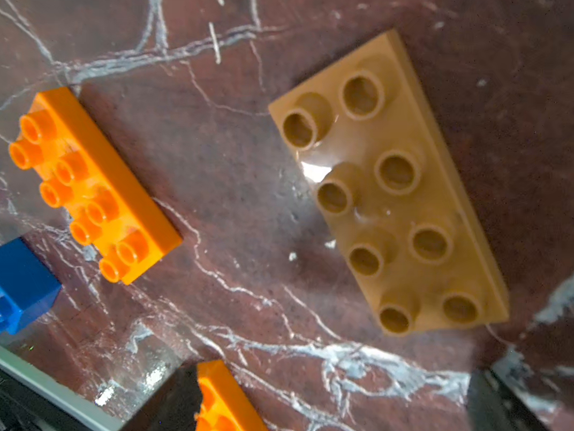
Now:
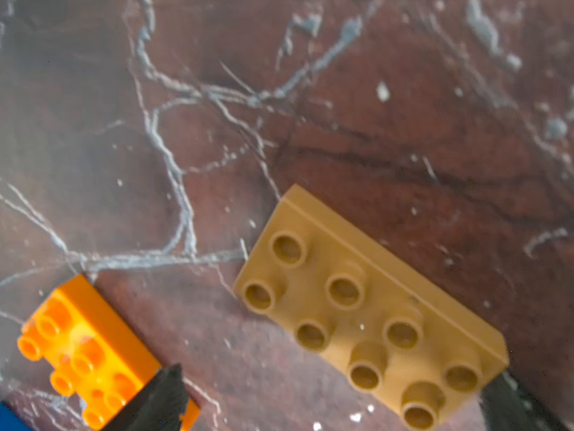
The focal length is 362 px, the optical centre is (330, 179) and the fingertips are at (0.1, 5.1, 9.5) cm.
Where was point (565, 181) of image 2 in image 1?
out of view
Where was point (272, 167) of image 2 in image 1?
out of view
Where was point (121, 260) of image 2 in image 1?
[99, 66]
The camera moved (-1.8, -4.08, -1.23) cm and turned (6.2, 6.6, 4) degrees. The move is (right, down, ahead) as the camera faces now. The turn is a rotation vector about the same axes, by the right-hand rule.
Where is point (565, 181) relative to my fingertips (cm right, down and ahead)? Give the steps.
Same point in image 1: out of view, so can't triangulate
Depth ≈ 7.7 cm
Right of the camera = (x - centre x) · depth / focal length = (565 - 330) · 7.7 / 362 = 5.0 cm
Down from the camera = (y - centre y) · depth / focal length = (181 - 179) · 7.7 / 362 = 0.0 cm
Offset = (right, down, depth) - fingertips = (5.0, 0.0, 7.7) - (0.1, 5.1, 9.5) = (4.9, -5.1, -1.8) cm
Between the fingers? no
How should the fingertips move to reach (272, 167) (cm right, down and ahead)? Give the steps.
Same point in image 1: out of view, so can't triangulate
Depth ≈ 9.4 cm
Right of the camera = (x - centre x) · depth / focal length = (272 - 330) · 9.4 / 362 = -1.5 cm
Down from the camera = (y - centre y) · depth / focal length = (167 - 179) · 9.4 / 362 = -0.3 cm
Offset = (right, down, depth) - fingertips = (-1.5, -0.3, 9.4) - (0.1, 5.1, 9.5) = (-1.6, -5.4, -0.1) cm
Between the fingers? no
